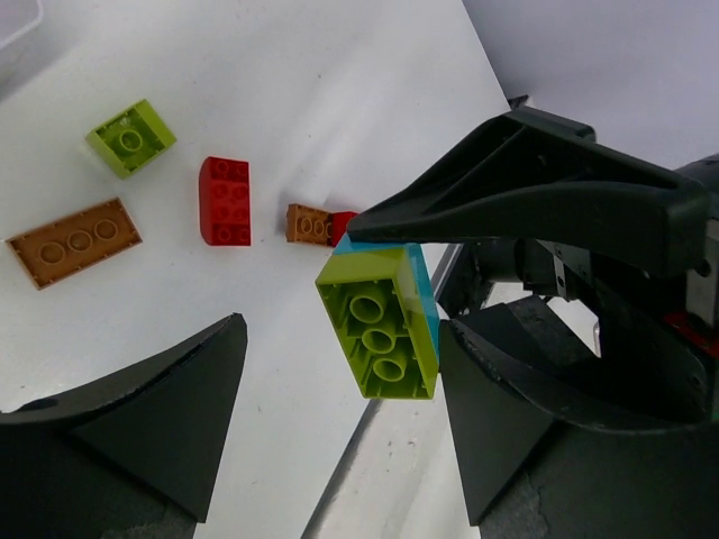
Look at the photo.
depth of the spot at (143, 83): 294 millimetres
the spot at (53, 330) ↔ the spot at (369, 454) distance: 300 millimetres
the spot at (53, 330) vs the spot at (183, 367) closest: The spot at (183, 367)
the spot at (123, 383) vs the spot at (369, 454) closest: The spot at (123, 383)
